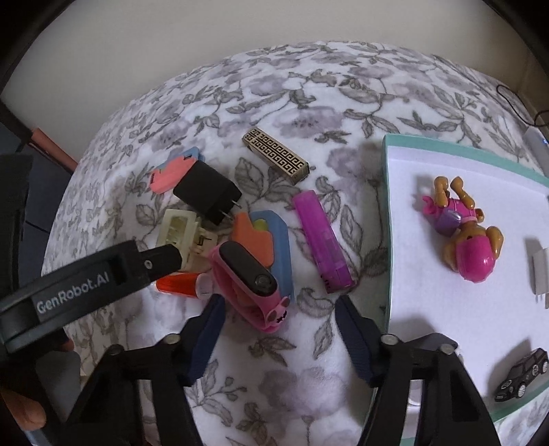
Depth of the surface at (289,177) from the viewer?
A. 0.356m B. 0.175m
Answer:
B
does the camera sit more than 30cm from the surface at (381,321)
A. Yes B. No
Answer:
B
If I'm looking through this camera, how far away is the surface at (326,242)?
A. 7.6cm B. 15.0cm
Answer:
B
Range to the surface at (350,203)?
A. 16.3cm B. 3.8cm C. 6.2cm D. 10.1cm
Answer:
A
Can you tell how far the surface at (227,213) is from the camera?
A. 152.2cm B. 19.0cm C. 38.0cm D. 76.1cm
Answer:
B
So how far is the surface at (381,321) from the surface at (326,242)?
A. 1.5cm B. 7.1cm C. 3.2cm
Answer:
B
